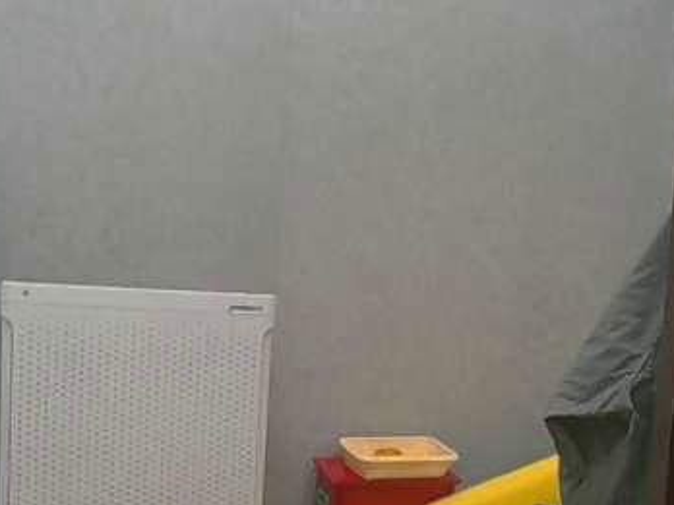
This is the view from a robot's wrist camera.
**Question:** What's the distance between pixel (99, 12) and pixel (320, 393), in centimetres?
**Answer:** ~111.6 cm

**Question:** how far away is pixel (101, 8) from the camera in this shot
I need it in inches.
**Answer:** ~75.9 in

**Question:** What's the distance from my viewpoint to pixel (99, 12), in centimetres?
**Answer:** ~192.6 cm

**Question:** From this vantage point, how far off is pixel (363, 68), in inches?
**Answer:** ~83.4 in

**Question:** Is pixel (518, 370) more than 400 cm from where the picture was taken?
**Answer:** no

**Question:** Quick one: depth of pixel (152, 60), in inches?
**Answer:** ~77.2 in

